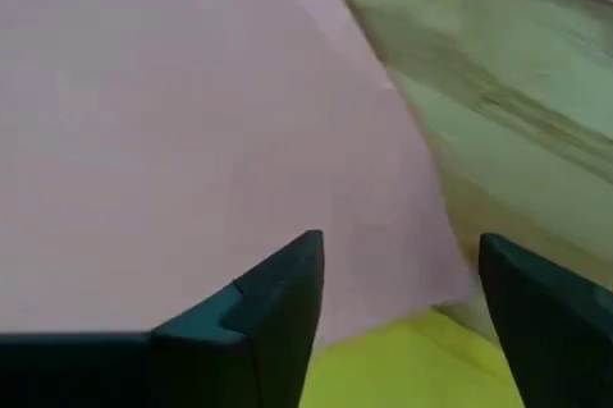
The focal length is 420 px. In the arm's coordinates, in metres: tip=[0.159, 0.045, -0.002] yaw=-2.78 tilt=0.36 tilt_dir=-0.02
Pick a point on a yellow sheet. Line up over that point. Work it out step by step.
Yellow sheet: pixel (392, 363)
Spot straight below the gripper: (418, 232)
Error right in the picture: about -0.007 m
Error up in the picture: about -0.046 m
Picture right, in the arm's axes = (cos(yaw), sin(yaw)) = (cos(-2.78), sin(-2.78)) = (-0.935, -0.354)
Picture up, in the arm's axes = (-sin(yaw), cos(yaw)) = (0.354, -0.935)
Move = error right * picture right + error up * picture up = -0.007 * (-0.935, -0.354) + (-0.046) * (0.354, -0.935) = (-0.010, 0.045) m
Goal = tip + move = (0.159, 0.045) + (-0.010, 0.045) = (0.149, 0.090) m
Distance to move = sqrt((-0.010)^2 + 0.045^2) = 0.046 m
Lined up to begin with (within 0.02 m)? 0.046 >= 0.02, so no
